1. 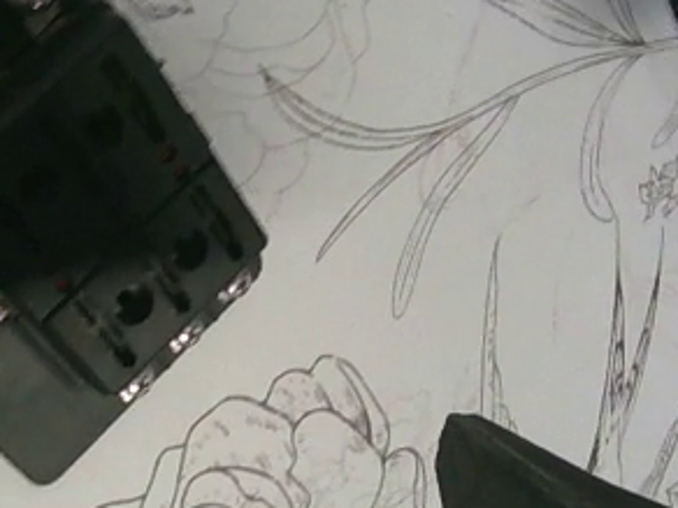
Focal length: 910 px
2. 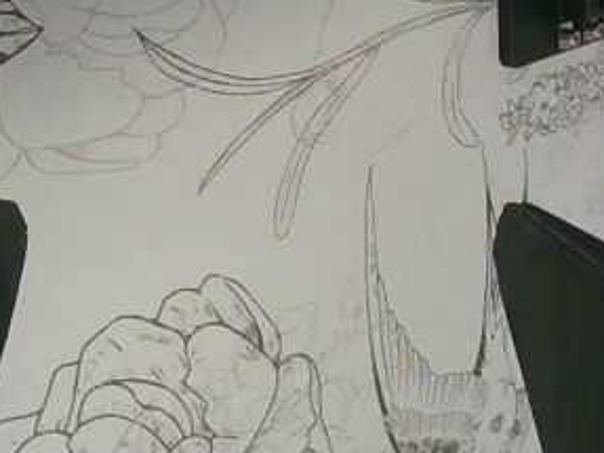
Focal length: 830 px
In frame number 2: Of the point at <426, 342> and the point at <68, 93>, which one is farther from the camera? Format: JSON {"value": "point at <426, 342>"}
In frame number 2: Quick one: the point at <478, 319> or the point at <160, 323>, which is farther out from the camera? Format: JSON {"value": "point at <478, 319>"}
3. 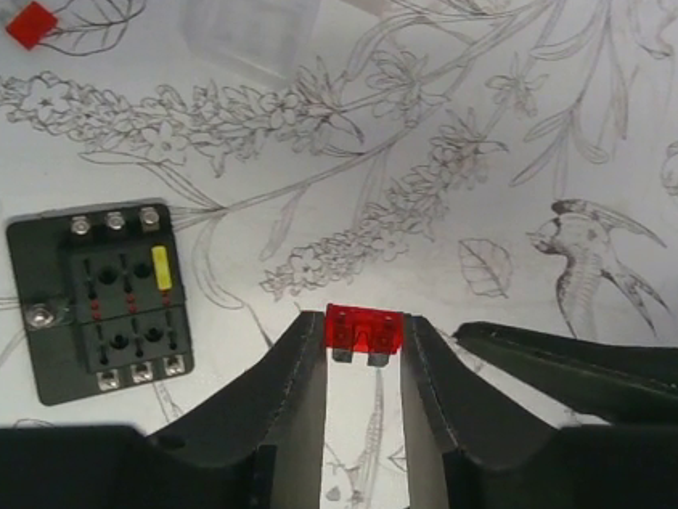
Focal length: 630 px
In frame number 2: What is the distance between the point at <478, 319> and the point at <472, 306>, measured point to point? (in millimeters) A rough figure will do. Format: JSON {"value_mm": 8}
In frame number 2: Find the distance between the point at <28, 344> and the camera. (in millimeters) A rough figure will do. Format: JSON {"value_mm": 208}
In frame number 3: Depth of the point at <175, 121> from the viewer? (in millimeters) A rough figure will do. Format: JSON {"value_mm": 308}
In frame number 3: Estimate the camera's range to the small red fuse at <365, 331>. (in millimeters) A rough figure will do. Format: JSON {"value_mm": 146}
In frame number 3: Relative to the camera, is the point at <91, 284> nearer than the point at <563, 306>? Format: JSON {"value": true}
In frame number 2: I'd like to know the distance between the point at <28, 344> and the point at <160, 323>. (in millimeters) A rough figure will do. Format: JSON {"value_mm": 38}
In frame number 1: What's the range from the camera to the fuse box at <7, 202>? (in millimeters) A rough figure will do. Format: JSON {"value_mm": 147}
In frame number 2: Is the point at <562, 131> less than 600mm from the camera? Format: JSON {"value": true}
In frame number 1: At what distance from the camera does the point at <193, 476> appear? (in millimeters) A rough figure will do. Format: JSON {"value_mm": 213}
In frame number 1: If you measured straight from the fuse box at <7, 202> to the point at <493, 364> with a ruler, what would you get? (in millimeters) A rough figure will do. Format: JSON {"value_mm": 169}
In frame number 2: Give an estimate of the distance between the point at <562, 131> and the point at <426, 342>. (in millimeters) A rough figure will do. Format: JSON {"value_mm": 99}
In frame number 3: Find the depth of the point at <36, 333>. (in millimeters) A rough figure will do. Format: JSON {"value_mm": 289}
